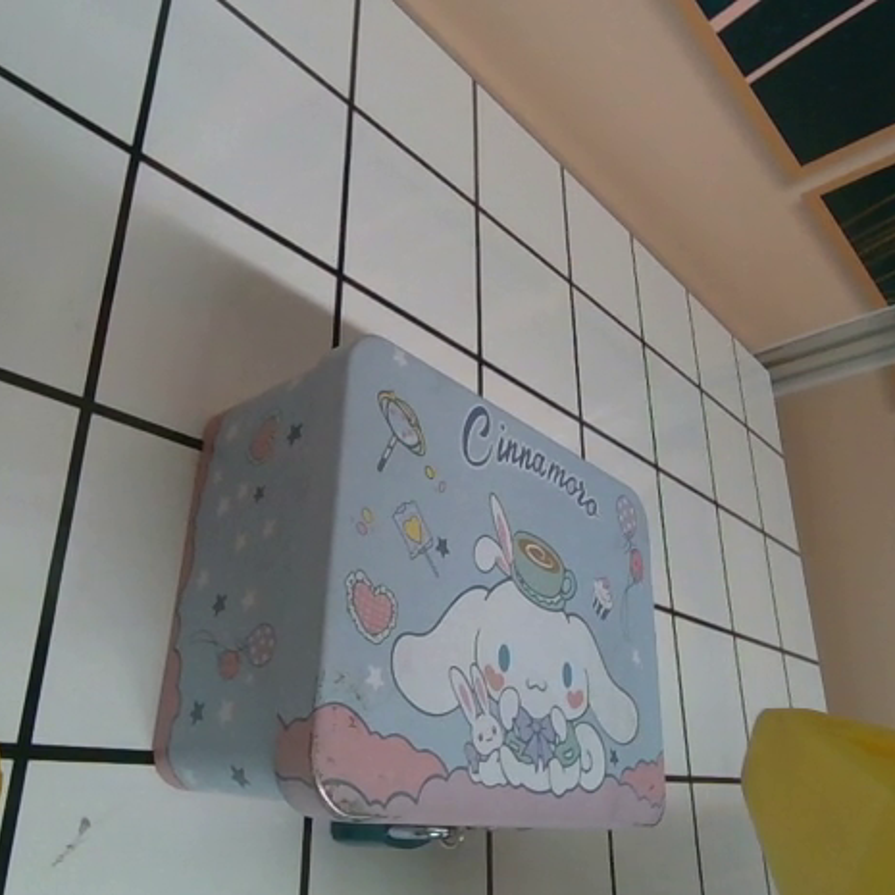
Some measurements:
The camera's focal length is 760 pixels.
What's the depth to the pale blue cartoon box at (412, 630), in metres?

About 0.203 metres.

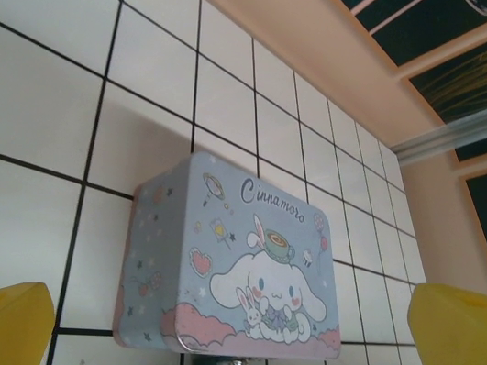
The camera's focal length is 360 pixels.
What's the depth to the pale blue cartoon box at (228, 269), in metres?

About 0.238 metres.

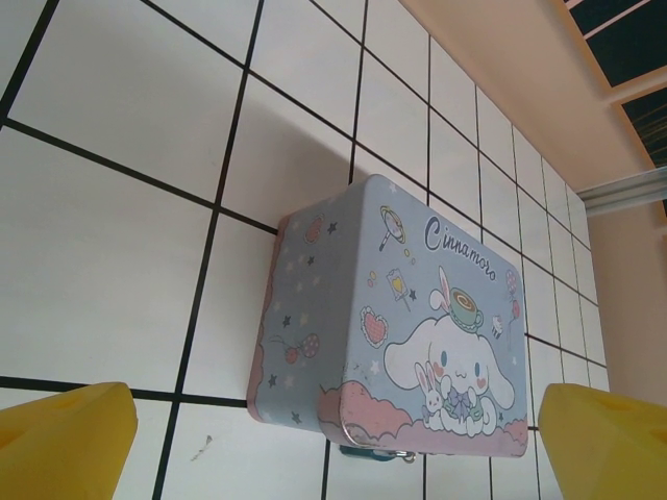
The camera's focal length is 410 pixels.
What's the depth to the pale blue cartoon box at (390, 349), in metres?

About 0.191 metres.

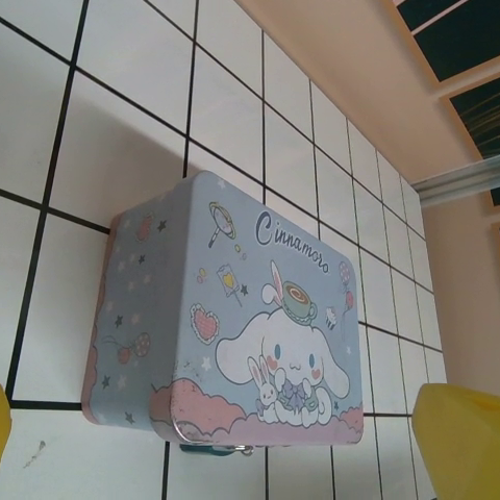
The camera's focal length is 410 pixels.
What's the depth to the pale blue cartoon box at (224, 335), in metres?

About 0.195 metres.

